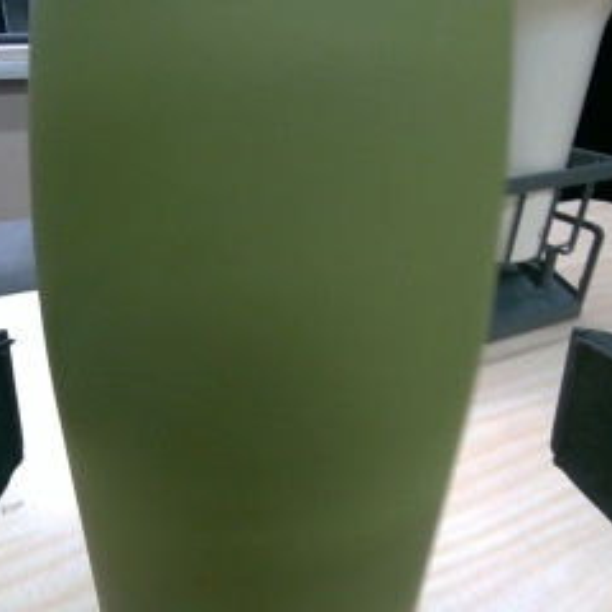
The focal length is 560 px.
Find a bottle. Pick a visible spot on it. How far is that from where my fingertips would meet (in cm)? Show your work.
Where the fingertips would meet: at (289, 343), depth ≈ 11.4 cm
Bottle: at (263, 294), depth ≈ 6.3 cm
Ahead = object depth - fingertip depth = 6.3 - 11.4 = -5.1 cm
Right of the fingertips ≈ -0.7 cm
Down from the fingertips ≈ -0.9 cm
Total distance = √(ahead² + right² + down²) = √((-5.1)² + (-0.7)² + (-0.9)²) = 5.2 cm
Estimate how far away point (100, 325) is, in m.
0.07
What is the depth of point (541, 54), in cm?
26.9
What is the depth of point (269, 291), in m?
0.06
